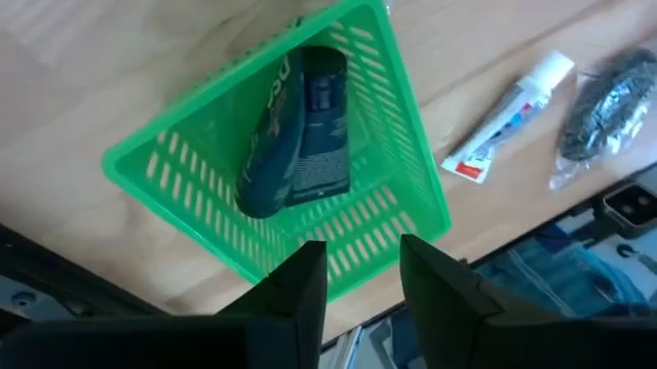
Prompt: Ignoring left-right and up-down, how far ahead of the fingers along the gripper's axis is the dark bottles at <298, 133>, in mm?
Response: 61 mm

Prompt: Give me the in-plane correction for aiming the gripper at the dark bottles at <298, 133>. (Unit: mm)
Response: Left: 26 mm / up: 26 mm

